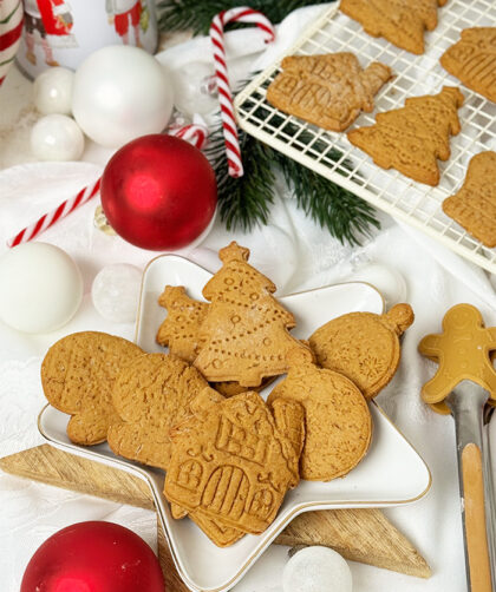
the candy cane at (92,189) distance to camera: 74 cm
width across the gingerbread cookie at (243,324): 5 cm
the red christmas ornament at (158,192) width across: 6 cm
3D dist the candy cane at (92,189) to the gingerbread cookie at (243,324): 16 cm
